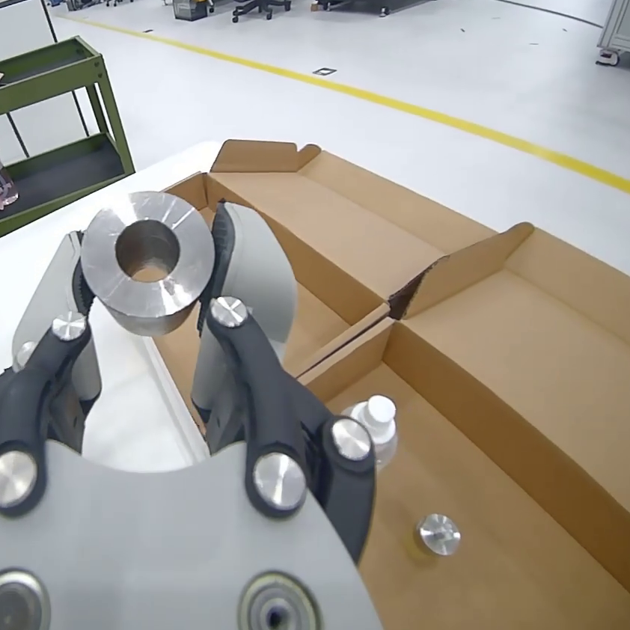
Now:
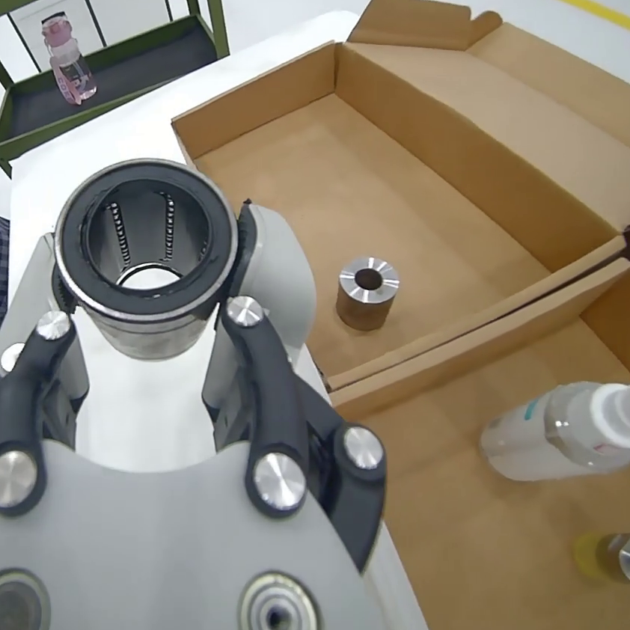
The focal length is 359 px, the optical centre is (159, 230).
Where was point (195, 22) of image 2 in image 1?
[105, 138]
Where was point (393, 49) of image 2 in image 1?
[244, 176]
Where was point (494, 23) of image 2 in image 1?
[314, 152]
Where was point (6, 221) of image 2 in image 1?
out of view
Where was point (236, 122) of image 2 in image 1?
hidden
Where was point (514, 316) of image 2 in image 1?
[318, 362]
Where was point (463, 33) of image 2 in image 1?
[293, 160]
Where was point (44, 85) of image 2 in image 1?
out of view
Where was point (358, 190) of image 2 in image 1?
hidden
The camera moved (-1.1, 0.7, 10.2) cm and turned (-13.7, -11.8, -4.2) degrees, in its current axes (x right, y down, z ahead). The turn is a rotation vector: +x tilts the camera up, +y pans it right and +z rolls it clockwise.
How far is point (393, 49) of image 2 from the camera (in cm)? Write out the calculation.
In image 1: (244, 176)
Lens distortion: too large to triangulate
Depth ≈ 39.2 cm
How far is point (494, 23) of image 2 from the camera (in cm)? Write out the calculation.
In image 1: (314, 152)
Lens distortion: too large to triangulate
Depth ≈ 41.8 cm
